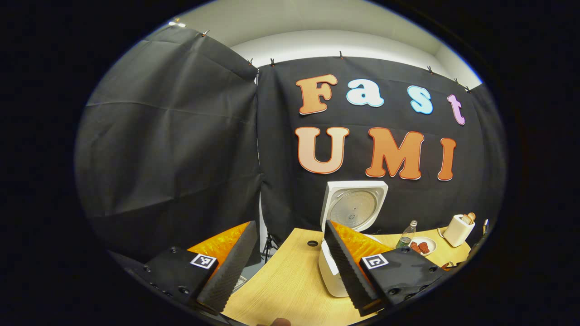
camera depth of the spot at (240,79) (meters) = 0.766
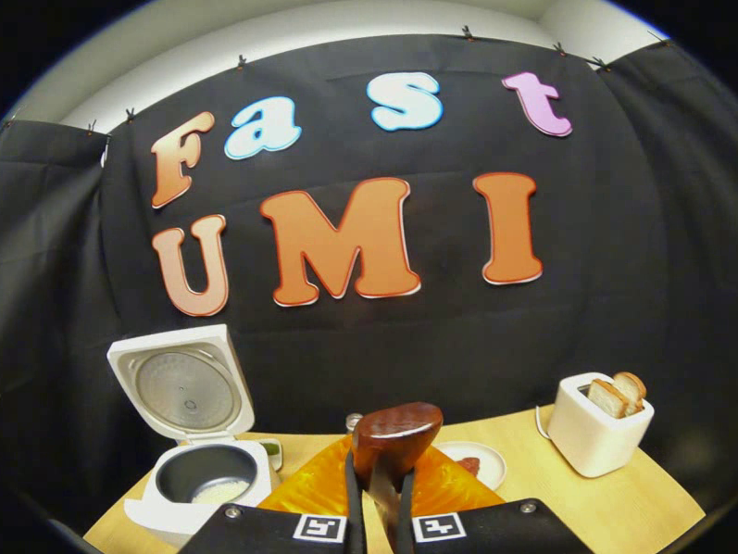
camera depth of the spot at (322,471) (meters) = 0.081
